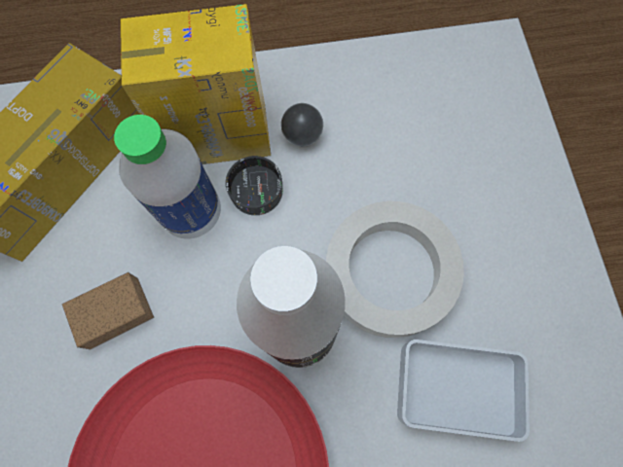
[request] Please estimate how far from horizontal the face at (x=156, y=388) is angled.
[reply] 28 deg.
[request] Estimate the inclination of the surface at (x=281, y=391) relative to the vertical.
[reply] 55 deg.
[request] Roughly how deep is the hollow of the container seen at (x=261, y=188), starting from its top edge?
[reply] 16 mm.
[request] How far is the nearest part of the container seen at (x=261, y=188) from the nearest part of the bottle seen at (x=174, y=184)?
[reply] 10 mm.
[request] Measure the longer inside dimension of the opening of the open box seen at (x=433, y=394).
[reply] 90 mm.
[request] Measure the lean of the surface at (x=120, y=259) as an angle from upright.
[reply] 90 deg.
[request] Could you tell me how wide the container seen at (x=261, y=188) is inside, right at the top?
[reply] 47 mm.
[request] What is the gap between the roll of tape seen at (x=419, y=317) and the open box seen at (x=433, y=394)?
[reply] 5 mm.
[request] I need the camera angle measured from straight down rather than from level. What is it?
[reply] 18 deg.
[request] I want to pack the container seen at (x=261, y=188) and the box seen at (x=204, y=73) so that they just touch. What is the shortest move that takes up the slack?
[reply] 8 mm.
